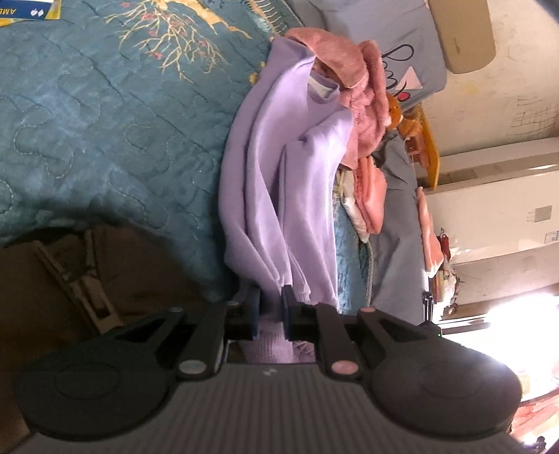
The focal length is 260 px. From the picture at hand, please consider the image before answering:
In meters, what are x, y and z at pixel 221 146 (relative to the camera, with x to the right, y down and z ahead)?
(-0.051, -0.086, 0.258)

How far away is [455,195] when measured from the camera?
3.072 feet

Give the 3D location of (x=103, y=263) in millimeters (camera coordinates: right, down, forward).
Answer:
(-108, 22, 143)

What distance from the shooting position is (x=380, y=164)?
2.494 ft

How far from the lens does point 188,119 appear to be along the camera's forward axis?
0.736 ft

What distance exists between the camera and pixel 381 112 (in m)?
0.575

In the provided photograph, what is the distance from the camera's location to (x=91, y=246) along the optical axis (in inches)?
5.46

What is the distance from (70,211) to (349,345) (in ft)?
0.554

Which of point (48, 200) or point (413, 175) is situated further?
point (413, 175)

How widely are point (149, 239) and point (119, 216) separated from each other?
29mm

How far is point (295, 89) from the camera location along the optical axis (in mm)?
328

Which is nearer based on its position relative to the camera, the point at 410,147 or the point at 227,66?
the point at 227,66

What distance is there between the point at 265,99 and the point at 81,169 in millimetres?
226

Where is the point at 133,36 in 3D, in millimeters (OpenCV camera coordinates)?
(-131, -184, 170)

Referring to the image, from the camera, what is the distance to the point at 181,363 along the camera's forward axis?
2.37 inches

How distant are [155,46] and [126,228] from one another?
7.27 inches

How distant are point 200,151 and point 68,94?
0.446 feet

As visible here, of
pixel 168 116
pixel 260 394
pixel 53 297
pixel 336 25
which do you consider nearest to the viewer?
pixel 260 394

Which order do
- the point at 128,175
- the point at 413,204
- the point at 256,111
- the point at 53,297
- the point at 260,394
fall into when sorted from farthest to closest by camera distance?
the point at 413,204, the point at 256,111, the point at 128,175, the point at 53,297, the point at 260,394

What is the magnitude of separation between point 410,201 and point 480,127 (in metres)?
0.734

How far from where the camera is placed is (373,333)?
0.242 ft

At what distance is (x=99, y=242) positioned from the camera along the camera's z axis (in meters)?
0.142

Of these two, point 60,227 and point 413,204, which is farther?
point 413,204
